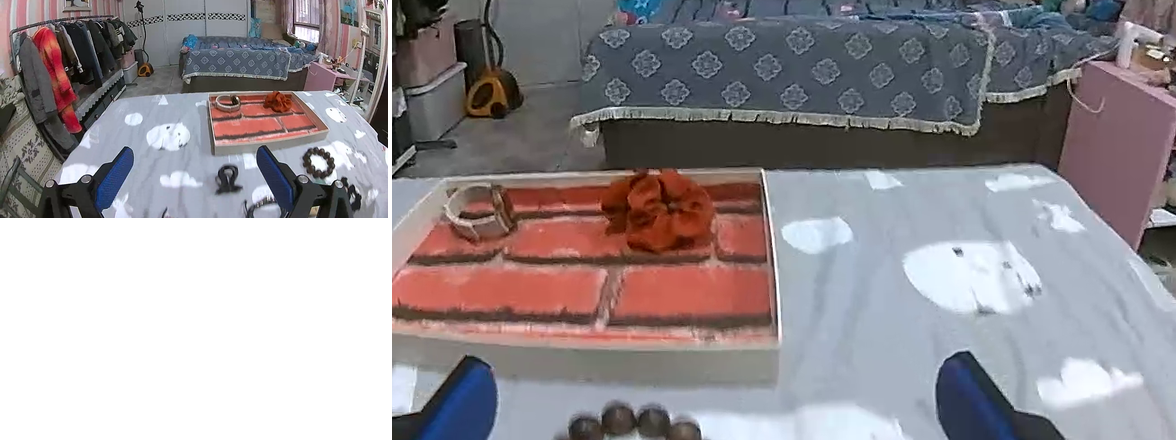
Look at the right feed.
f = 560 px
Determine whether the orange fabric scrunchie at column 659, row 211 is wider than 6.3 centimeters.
yes

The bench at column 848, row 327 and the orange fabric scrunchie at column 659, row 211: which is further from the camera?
The orange fabric scrunchie is farther.

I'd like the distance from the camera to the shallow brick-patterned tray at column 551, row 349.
It's roughly 12.3 inches from the lens.

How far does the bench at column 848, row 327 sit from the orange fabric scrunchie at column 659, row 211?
~7.4 inches

